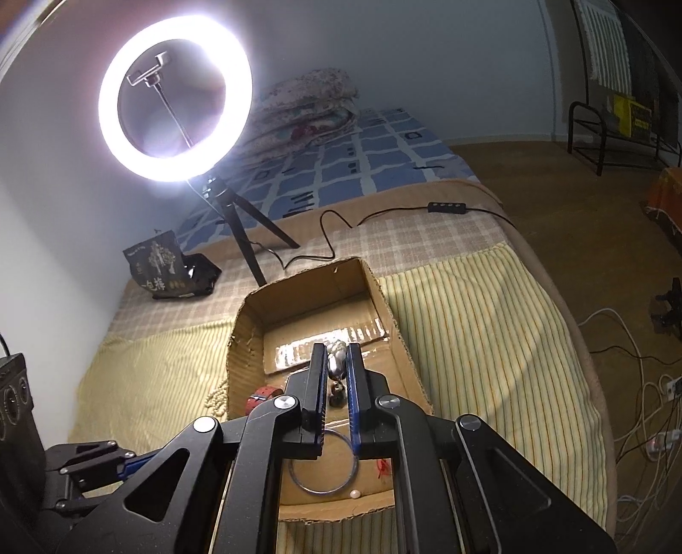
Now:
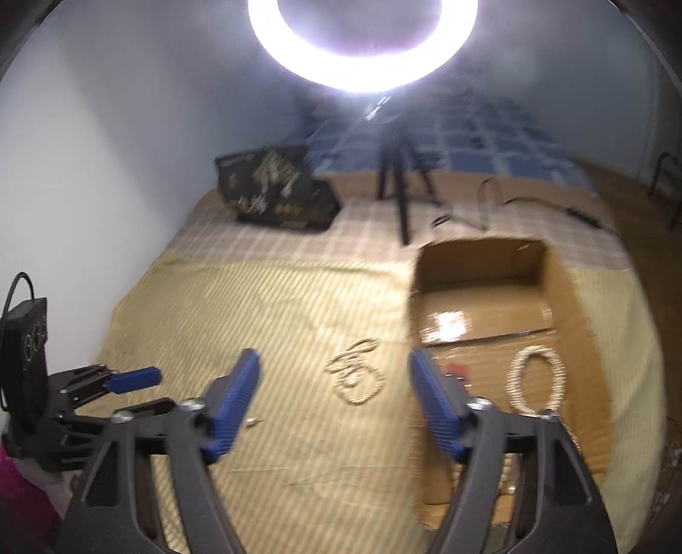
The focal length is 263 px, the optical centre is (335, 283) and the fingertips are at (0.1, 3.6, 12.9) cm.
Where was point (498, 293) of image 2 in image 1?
[330, 315]
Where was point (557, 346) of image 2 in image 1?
[392, 351]
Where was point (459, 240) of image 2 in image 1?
[274, 283]
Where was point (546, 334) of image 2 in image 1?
[382, 341]
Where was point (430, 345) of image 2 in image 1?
[270, 374]
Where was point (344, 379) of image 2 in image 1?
[216, 411]
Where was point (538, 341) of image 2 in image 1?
[373, 351]
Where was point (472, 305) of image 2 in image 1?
[305, 333]
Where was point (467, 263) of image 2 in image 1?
[292, 298]
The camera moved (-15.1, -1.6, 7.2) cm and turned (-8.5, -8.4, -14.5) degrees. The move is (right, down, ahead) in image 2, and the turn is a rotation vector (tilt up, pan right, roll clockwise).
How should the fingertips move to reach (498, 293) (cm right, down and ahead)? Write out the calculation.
Same point in image 1: (330, 315)
Lens distortion: too large to triangulate
Estimated depth ≈ 26.3 cm
Right of the camera ≈ 18.9 cm
Down from the camera ≈ 1.2 cm
Offset = (right, down, depth) - fingertips = (18.9, 1.2, 26.3) - (0.1, 3.6, 12.9) = (18.8, -2.4, 13.4) cm
Between the fingers? no
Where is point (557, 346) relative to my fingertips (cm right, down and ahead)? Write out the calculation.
Same point in image 1: (392, 351)
Lens distortion: too large to triangulate
Estimated depth ≈ 20.0 cm
Right of the camera ≈ 23.7 cm
Down from the camera ≈ 6.8 cm
Offset = (right, down, depth) - fingertips = (23.7, 6.8, 20.0) - (0.1, 3.6, 12.9) = (23.6, 3.2, 7.1) cm
Between the fingers? no
